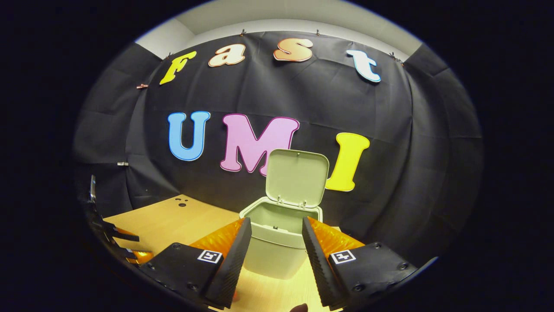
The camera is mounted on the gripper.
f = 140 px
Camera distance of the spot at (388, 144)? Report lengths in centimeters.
about 50.7 centimeters
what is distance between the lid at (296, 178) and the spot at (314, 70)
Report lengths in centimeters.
about 56.5 centimeters
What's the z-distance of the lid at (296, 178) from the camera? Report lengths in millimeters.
about 439 millimeters
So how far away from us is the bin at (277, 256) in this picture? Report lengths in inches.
about 10.3 inches
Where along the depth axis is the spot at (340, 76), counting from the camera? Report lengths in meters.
about 0.493 meters
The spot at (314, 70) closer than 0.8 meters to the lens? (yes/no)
yes
